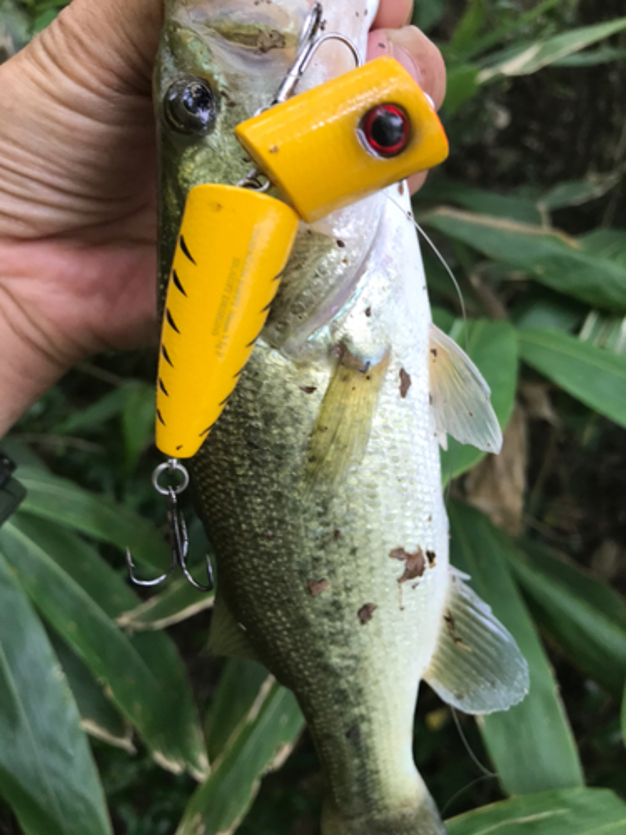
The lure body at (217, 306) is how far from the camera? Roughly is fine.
15 centimetres

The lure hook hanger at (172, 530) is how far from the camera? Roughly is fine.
20 centimetres

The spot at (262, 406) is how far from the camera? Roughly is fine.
19 centimetres

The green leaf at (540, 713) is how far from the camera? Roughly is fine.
26 centimetres

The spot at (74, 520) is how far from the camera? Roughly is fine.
31 centimetres

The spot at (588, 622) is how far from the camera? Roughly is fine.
30 centimetres

